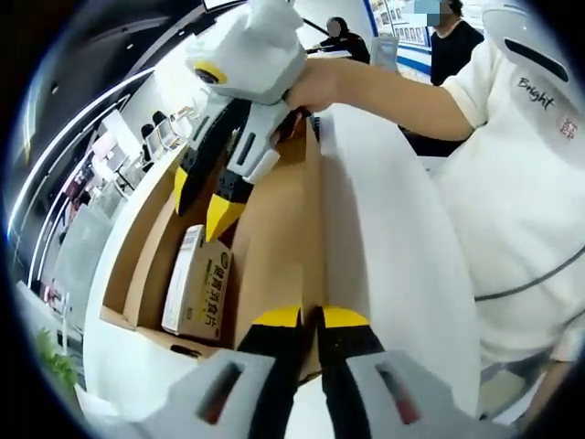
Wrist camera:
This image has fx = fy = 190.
Input: Could you estimate how far pixel x=392, y=255 is from the camera? (in centimeters) No need to be exact. Reply in plain English.
Output: In this image, the depth of pixel x=392, y=255 is roughly 18 centimeters.
Input: Could you estimate how far pixel x=230, y=313 is from the camera? (in centimeters) No need to be exact. Reply in plain English.
Output: In this image, the depth of pixel x=230, y=313 is roughly 18 centimeters.
Input: Could you estimate how far pixel x=147, y=167 is from the camera? (in centimeters) No need to be exact. Reply in plain English.
Output: In this image, the depth of pixel x=147, y=167 is roughly 205 centimeters.
